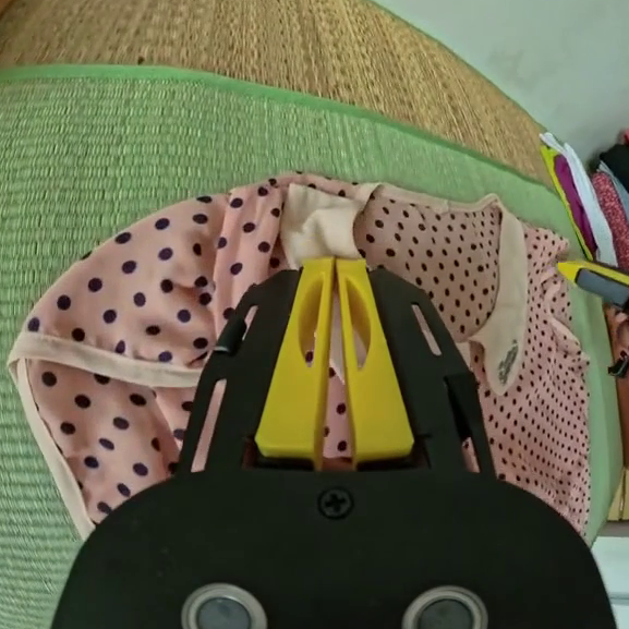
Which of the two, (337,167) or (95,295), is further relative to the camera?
(337,167)

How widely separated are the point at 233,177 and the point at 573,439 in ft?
1.59

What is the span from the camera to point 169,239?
0.13 m

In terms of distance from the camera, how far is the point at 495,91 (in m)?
0.44

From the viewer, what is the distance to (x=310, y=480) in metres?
0.06

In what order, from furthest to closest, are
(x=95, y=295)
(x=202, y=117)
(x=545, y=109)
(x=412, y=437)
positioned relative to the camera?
(x=545, y=109)
(x=202, y=117)
(x=95, y=295)
(x=412, y=437)

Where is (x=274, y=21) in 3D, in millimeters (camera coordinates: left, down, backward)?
(44, -272, -205)

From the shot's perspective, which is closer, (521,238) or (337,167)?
(337,167)

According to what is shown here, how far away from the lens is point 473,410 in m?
0.07

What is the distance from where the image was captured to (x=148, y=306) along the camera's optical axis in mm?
129

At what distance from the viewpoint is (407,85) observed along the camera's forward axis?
0.28m

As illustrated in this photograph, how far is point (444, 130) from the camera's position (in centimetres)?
29.6

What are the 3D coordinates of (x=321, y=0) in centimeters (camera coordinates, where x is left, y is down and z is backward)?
(0.0, -36.6, -24.1)

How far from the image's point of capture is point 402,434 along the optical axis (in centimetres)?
6.7

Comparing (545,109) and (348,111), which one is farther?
(545,109)

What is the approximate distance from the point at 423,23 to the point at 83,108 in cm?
50.5

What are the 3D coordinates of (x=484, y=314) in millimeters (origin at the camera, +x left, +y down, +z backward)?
(-152, 3, -252)

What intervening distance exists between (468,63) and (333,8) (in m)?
0.33

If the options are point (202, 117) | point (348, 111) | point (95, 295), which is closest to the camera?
point (95, 295)

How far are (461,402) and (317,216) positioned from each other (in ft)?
0.42

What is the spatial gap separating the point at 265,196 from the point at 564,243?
1.347 feet

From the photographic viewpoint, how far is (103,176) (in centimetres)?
13.3
